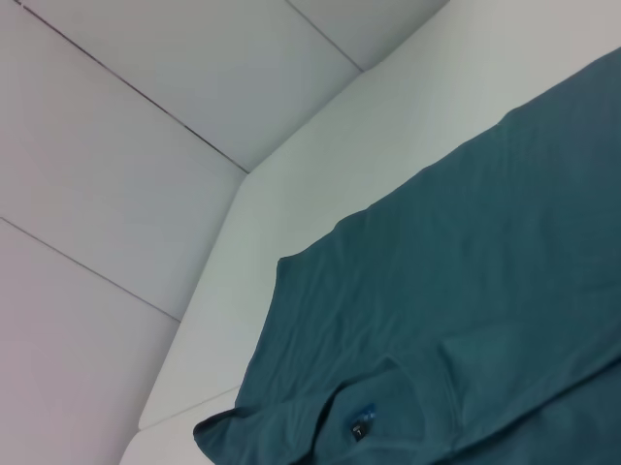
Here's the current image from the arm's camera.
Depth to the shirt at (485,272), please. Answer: 18.4 in
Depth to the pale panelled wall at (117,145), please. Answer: 45.8 in
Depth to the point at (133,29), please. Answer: 43.6 in
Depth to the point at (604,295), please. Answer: 14.2 in
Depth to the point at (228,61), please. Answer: 44.1 in
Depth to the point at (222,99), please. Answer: 47.1 in
